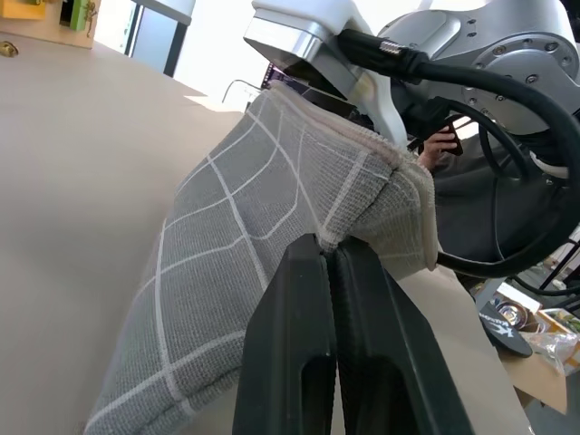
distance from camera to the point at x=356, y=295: 6.8 centimeters
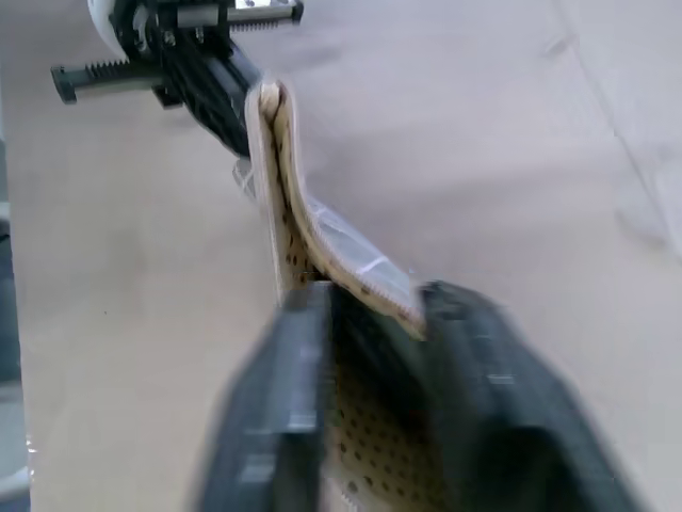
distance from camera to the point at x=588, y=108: 27.6 centimeters
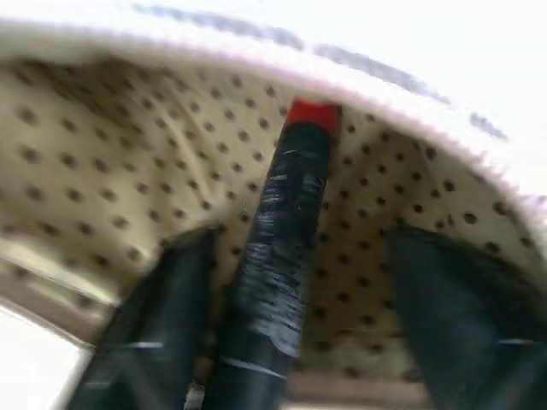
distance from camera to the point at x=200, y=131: 12.1 centimeters
